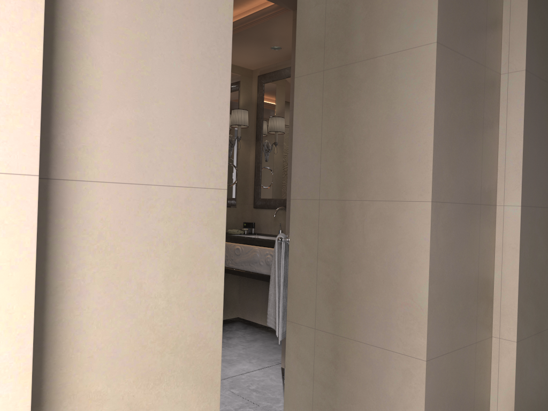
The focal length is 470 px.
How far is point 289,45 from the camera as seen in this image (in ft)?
13.3

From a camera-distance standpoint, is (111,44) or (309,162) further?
(309,162)

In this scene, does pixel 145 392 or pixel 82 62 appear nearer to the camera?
pixel 82 62

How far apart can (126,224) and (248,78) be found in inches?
156

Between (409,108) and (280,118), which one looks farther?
(280,118)

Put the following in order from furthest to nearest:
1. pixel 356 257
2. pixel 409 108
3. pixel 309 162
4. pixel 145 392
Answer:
pixel 309 162, pixel 356 257, pixel 409 108, pixel 145 392

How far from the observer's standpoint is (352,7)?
7.23 ft

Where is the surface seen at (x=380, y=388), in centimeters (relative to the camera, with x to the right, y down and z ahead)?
(46, 78, 204)

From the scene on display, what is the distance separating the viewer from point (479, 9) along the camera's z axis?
2.12m

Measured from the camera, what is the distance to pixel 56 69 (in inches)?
36.4

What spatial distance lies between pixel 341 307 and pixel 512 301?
2.64ft

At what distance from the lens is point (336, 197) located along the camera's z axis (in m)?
2.24

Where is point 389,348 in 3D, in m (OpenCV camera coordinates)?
(0.49, 0.60, 2.01)

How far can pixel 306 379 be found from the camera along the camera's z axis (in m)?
2.36

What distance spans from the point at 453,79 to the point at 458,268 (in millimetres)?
803

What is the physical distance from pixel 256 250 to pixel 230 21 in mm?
2816

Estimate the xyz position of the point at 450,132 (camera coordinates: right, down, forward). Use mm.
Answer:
(736, -304, 1975)

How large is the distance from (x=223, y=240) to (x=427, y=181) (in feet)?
3.39

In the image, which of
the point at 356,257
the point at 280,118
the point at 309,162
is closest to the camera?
the point at 356,257

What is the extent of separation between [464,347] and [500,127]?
1.05 m

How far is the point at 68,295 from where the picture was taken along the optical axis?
0.95 m

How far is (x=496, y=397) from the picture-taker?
2.27 metres

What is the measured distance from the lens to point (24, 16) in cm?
78
